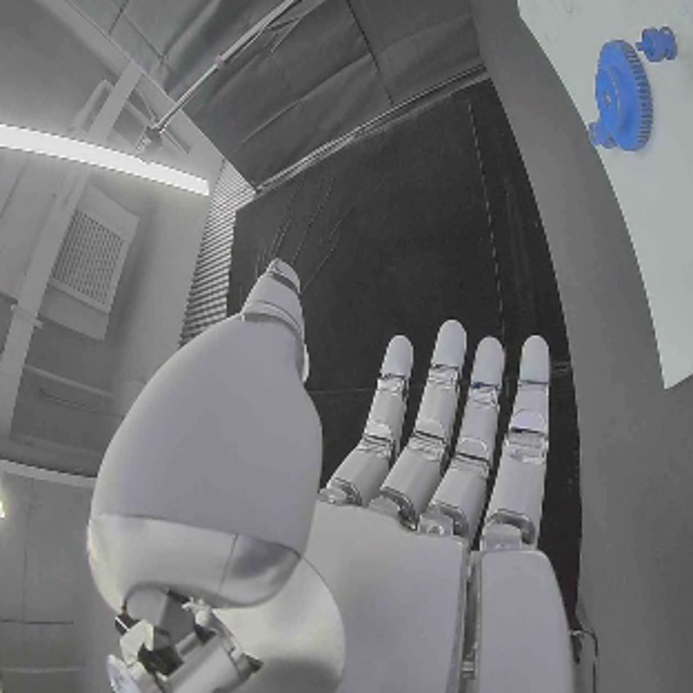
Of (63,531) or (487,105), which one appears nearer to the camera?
(487,105)

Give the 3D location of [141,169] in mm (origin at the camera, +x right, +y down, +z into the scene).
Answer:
(-1144, -803, 1340)

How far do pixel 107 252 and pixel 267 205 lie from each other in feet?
4.90

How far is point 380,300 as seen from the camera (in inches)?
37.86

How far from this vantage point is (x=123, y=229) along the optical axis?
6.200ft

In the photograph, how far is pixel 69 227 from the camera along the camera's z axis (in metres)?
1.58

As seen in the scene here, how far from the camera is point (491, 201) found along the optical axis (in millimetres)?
809

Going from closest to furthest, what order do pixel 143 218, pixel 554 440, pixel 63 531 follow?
pixel 554 440, pixel 63 531, pixel 143 218

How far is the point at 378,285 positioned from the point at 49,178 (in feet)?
7.95

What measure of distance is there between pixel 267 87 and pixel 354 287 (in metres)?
0.77

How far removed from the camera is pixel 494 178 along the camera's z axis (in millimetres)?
809

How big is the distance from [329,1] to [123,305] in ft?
7.20

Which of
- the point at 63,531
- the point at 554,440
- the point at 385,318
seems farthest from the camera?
the point at 63,531

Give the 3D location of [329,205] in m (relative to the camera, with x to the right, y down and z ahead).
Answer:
(-0.061, -0.454, 1.171)

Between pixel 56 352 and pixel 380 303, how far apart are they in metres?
2.32

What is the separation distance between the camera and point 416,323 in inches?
34.78

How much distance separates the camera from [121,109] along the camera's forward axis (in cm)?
174.1

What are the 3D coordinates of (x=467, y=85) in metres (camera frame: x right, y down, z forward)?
(0.462, -0.740, 0.903)

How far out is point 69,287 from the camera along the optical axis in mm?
1623

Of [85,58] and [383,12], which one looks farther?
[85,58]

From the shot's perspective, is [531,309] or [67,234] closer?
[531,309]

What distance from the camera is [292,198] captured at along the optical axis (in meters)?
1.32

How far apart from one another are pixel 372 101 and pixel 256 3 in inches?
21.37
